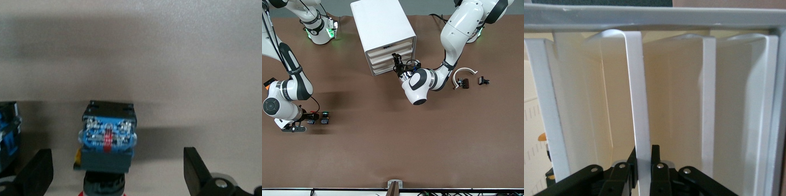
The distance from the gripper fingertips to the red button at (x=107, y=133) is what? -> 2.9 centimetres
